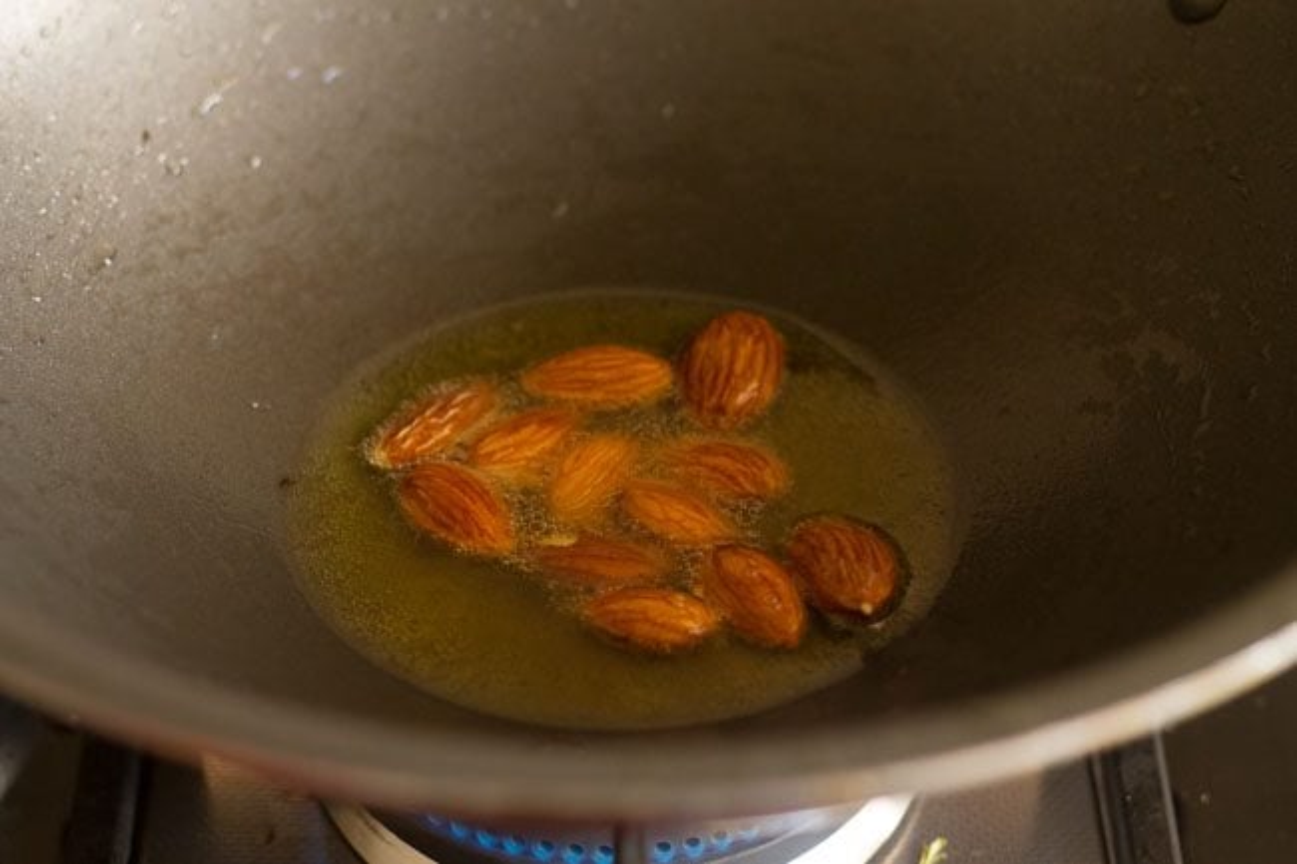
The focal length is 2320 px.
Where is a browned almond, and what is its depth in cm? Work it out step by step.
Pixel: (601, 378)
Endpoints: (521, 378), (669, 376)
Apparent size = √((669 − 521)² + (378 − 376)²) = 148 px
Actual size ≈ 2.2 cm
Distance = focal length × actual size ÷ apparent size = 2320 × 2.2 ÷ 148 = 34.5 cm
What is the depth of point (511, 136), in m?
0.346
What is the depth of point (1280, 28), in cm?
30.3
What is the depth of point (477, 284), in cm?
35.3
